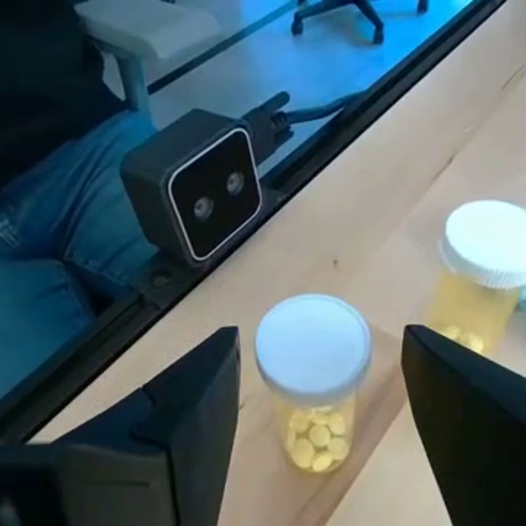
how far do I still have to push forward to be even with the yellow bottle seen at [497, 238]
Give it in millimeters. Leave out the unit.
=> 23
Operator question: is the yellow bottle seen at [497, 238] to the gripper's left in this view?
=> No
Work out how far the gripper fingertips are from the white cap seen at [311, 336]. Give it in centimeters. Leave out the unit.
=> 0.5
